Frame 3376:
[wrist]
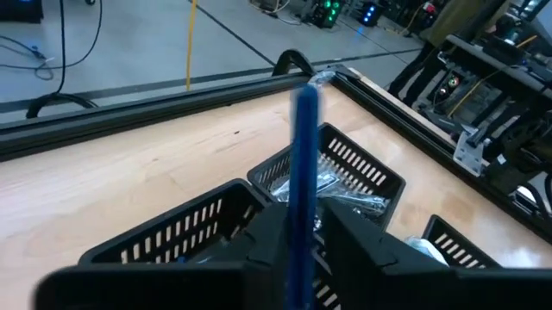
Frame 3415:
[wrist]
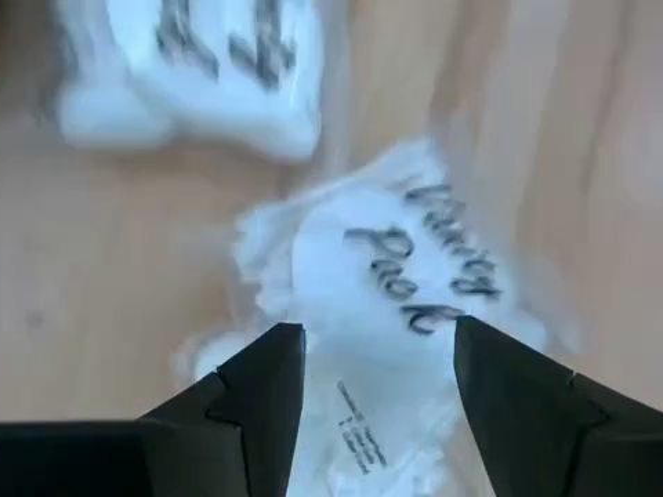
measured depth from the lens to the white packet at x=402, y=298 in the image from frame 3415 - 13.3 centimetres.
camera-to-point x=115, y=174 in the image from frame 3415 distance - 15.6 centimetres.
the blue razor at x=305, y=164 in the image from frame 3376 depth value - 9.9 centimetres.
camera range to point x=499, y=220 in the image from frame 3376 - 43.5 centimetres.
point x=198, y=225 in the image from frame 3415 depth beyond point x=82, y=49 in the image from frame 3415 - 3.4 centimetres.
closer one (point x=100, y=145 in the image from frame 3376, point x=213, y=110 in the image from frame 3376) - Point x=100, y=145 in the image from frame 3376.
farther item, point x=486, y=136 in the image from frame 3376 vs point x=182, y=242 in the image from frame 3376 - Point x=486, y=136 in the image from frame 3376.
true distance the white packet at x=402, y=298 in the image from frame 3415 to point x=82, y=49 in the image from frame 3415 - 11.6 centimetres.
